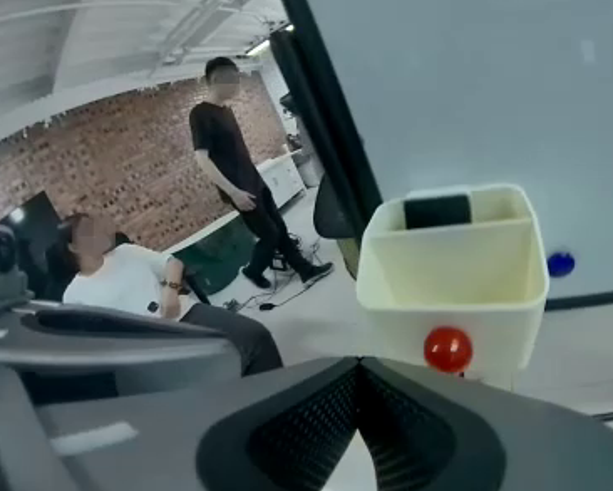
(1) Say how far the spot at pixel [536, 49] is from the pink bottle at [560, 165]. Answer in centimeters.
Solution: No pink bottle visible.
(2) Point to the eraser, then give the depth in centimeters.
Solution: [436, 210], 17.5 cm
